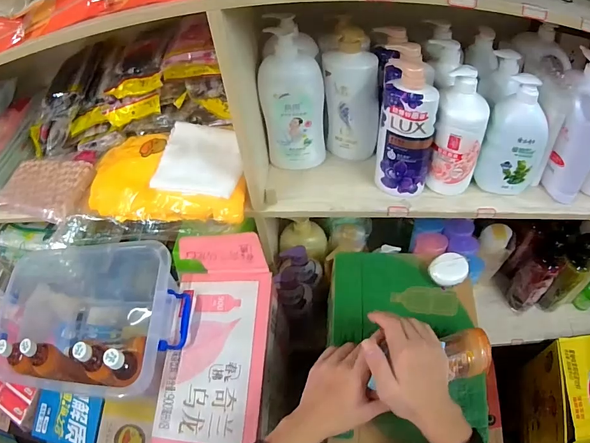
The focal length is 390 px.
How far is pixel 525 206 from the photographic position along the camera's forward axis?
2.118ft

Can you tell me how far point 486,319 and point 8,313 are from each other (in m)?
1.141

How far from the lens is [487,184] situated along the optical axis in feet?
2.158

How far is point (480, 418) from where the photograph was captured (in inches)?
17.73

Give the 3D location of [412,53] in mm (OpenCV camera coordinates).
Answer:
(192, -266, 567)

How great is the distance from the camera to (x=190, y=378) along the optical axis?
1.820 ft

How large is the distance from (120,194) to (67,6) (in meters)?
0.350

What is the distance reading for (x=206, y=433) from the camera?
497mm

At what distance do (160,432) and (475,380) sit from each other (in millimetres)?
464

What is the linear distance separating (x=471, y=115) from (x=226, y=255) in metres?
0.456

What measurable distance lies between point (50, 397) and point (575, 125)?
48.27 inches

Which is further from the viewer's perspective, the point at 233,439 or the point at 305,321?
the point at 305,321

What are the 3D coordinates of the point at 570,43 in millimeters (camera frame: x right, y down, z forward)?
(656, -415, 680)

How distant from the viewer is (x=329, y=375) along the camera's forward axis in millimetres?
430

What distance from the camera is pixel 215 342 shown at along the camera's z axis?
59.0 centimetres

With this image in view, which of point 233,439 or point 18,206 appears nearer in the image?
point 233,439

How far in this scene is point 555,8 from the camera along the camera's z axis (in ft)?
1.227

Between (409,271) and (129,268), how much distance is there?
2.054ft

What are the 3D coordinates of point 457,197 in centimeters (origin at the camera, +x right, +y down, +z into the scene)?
(29.5, -4.5, 66.8)

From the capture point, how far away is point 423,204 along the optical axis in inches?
26.17
